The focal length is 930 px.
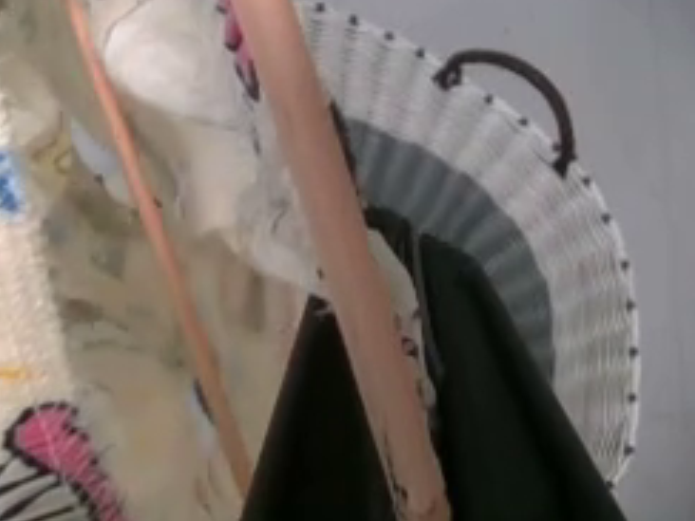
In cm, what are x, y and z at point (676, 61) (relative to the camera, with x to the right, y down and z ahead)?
(54.1, -32.9, 154.8)

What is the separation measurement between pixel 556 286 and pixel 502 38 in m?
0.63

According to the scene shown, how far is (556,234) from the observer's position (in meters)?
0.94

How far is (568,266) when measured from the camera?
0.94m

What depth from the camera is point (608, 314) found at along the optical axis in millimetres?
871

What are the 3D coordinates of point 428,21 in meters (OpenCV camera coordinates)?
(0.124, -0.370, 1.442)

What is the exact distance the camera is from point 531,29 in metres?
1.49

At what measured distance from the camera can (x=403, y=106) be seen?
945mm

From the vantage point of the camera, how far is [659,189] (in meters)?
1.47

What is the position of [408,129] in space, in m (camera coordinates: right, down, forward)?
(0.063, -0.137, 0.975)

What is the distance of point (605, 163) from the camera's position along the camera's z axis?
4.755 ft

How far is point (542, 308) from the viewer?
0.99m

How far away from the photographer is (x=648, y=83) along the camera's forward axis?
151.9 centimetres
